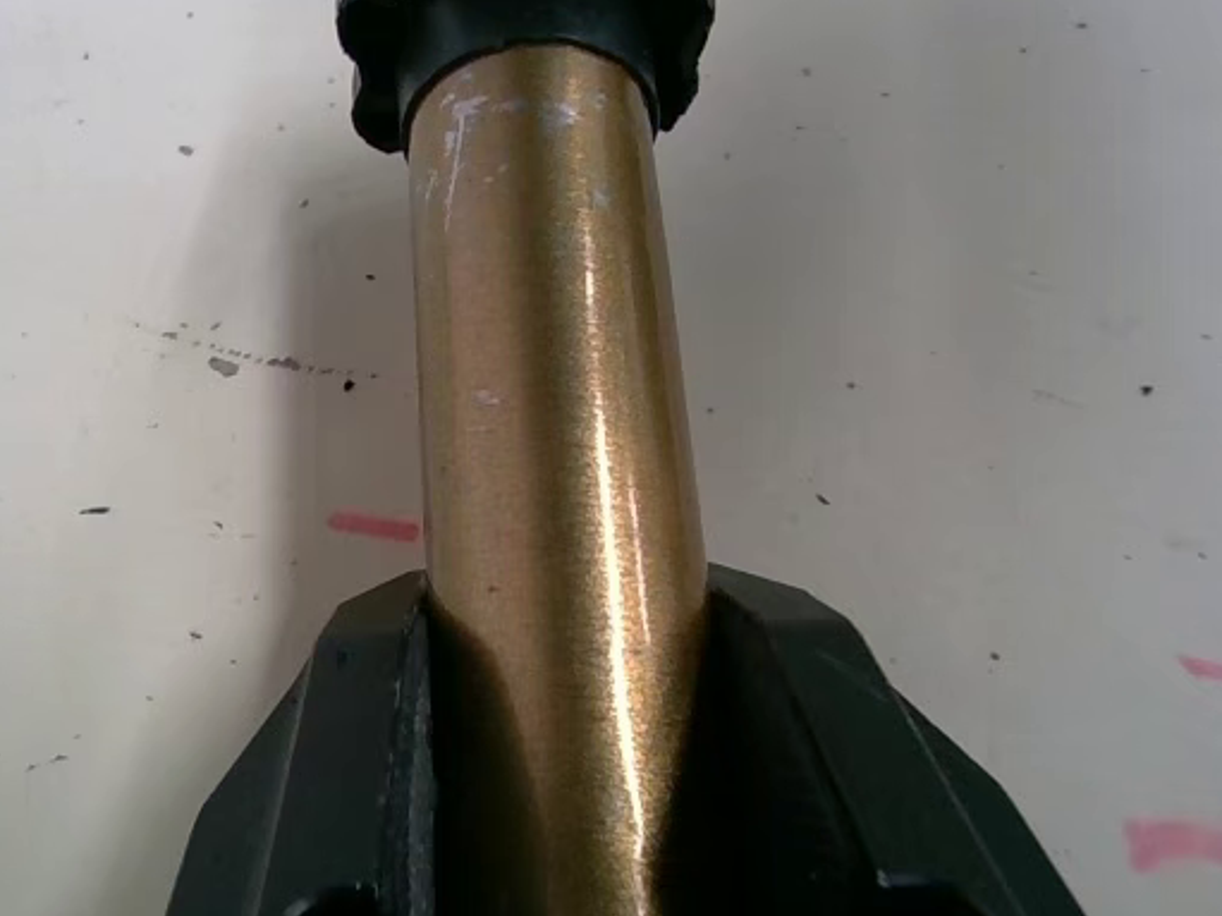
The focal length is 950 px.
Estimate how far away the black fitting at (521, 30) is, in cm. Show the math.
Physical span ≈ 3.8 cm
Opposite edges: (342, 46), (711, 15)
Span in the image = √((711 - 342)² + (46 - 15)²) = 370 px
Distance from the camera = focal length · physical span / span in the image = 950 · 3.8 / 370 = 9.8 cm
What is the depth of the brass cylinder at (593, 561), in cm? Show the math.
Physical span ≈ 2.4 cm
Opposite edges: (428, 568), (701, 557)
Span in the image = √((701 - 428)² + (568 - 557)²) = 273 px
Distance from the camera = focal length · physical span / span in the image = 950 · 2.4 / 273 = 8.4 cm
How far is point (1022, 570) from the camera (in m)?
0.114
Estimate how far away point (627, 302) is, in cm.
8.7
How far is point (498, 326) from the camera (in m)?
0.085
